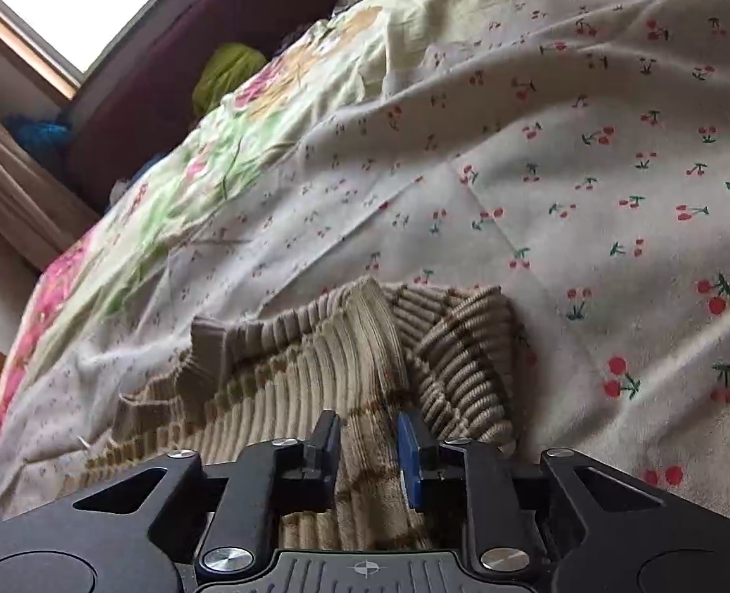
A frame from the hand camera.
[request] Guess how far the point at column 629, row 255 is from the lens.
[reply] 6.3 inches
[request] Guess how far the point at column 326, row 7 is from the lens.
[reply] 64.9 inches
[request] Guess how far the point at column 385, row 426 is from the lens.
[reply] 6.0 inches
